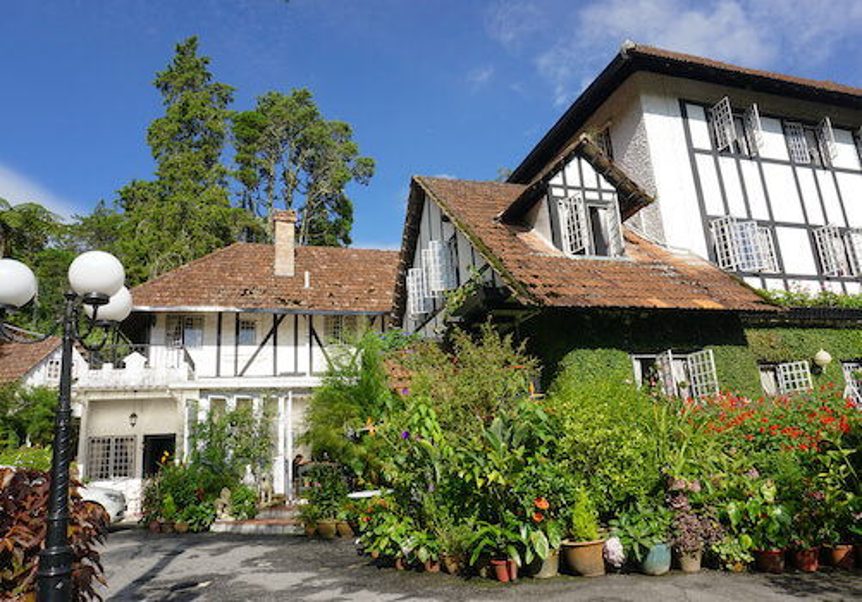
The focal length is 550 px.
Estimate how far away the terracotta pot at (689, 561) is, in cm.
583.2
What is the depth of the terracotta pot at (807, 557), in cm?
573.8
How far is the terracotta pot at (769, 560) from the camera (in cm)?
575.4
